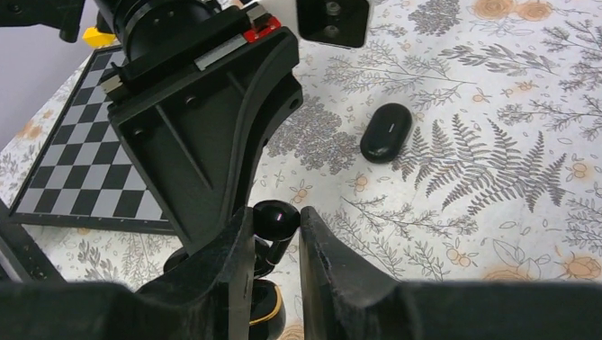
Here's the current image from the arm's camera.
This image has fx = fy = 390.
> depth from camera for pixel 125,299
32 millimetres.
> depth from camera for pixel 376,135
378 millimetres.
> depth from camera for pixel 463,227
334 millimetres.
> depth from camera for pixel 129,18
213 millimetres.
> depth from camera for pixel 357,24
221 millimetres.
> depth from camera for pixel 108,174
480 millimetres.
